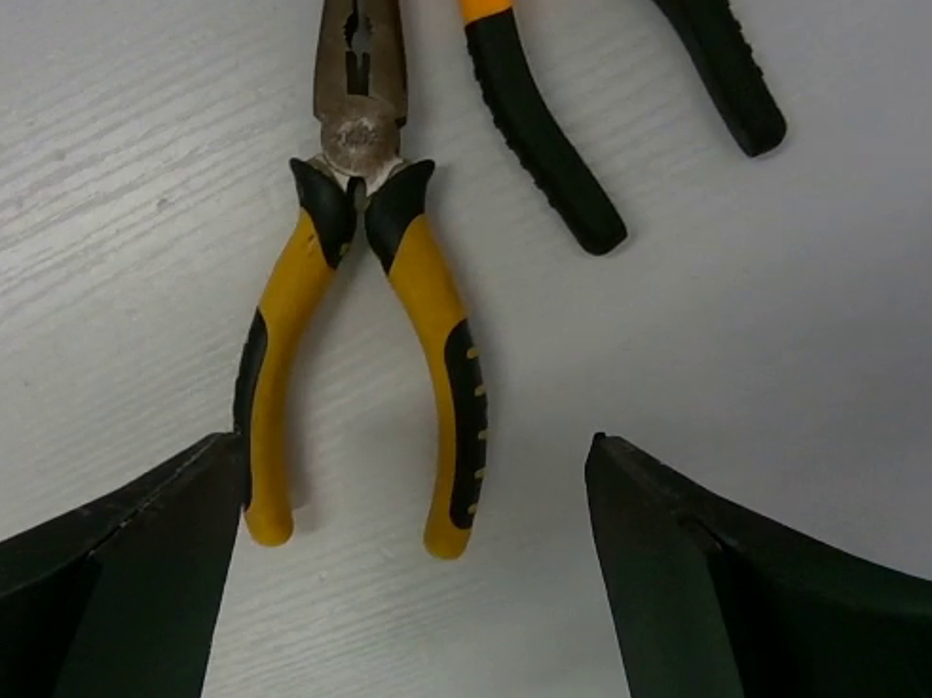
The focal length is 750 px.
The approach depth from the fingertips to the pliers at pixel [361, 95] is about 72 millimetres.
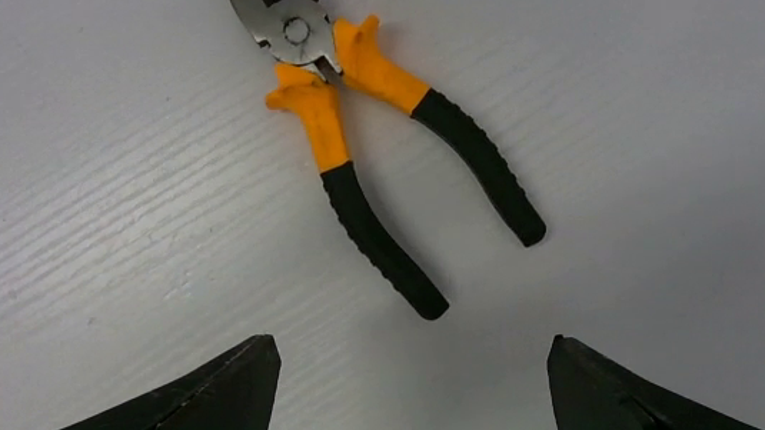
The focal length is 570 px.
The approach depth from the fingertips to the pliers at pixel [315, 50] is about 86 millimetres.
